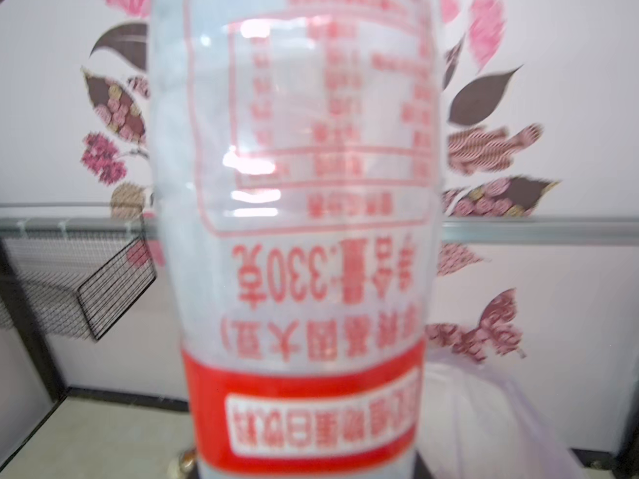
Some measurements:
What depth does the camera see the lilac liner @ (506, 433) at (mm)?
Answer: around 412 mm
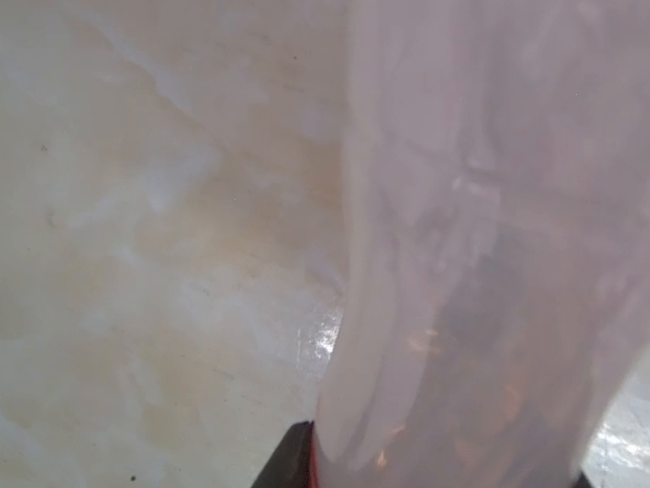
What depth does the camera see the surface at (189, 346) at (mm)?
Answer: around 142 mm
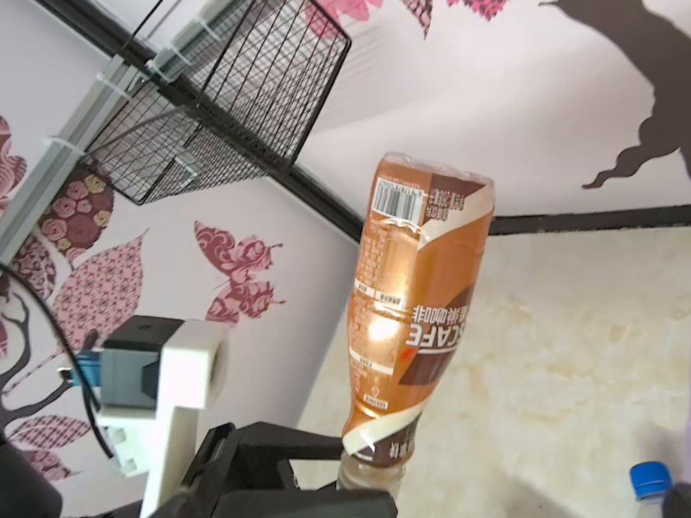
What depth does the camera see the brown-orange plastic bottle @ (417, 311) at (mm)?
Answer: around 195 mm
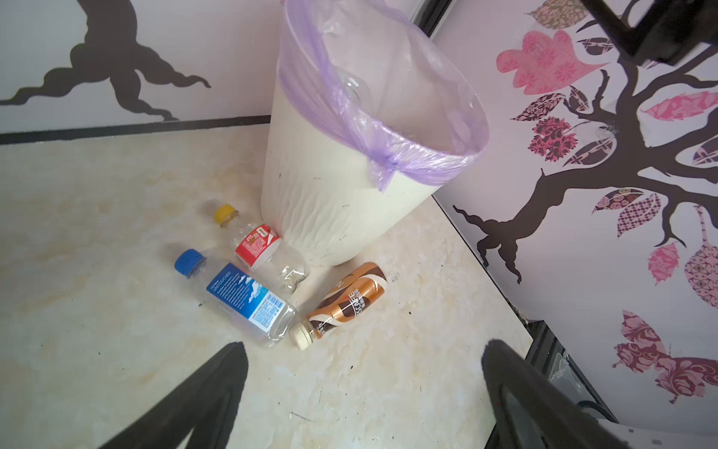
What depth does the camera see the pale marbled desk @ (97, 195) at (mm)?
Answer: around 343 mm
